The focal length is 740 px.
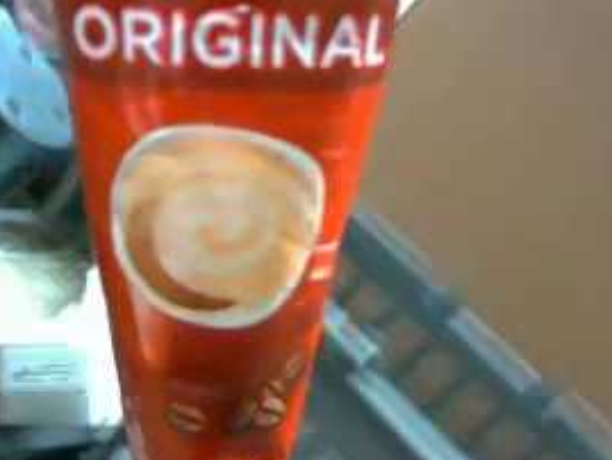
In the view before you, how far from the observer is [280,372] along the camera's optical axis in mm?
68

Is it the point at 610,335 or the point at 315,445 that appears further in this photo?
the point at 610,335

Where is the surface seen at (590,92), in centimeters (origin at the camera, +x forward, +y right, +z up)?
(69.1, 24.7, 12.0)

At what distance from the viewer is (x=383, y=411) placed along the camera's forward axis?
12.40 inches

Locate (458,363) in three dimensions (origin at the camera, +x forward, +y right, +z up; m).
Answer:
(0.583, 0.114, -0.103)

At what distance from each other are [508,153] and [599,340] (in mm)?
183

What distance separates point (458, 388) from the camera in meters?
0.581

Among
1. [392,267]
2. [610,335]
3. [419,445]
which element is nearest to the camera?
[419,445]

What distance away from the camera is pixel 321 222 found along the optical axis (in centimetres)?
6.3

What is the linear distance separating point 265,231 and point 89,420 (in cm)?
15.5

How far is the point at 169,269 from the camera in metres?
0.062

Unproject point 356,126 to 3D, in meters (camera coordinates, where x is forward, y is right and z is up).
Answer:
(0.061, 0.004, 0.008)

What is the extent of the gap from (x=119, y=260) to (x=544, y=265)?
0.672 m

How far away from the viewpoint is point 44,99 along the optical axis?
0.237 meters

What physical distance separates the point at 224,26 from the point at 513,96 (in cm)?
69.5

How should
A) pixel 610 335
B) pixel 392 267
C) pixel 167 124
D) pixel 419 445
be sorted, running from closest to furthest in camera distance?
1. pixel 167 124
2. pixel 419 445
3. pixel 392 267
4. pixel 610 335

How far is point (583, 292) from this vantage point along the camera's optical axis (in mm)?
685

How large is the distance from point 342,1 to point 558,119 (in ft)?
2.251

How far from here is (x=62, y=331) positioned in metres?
0.201

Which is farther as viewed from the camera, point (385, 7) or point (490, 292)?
point (490, 292)

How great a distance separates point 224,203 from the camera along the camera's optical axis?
60 mm

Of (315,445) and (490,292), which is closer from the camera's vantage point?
(315,445)

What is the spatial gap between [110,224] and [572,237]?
0.677m
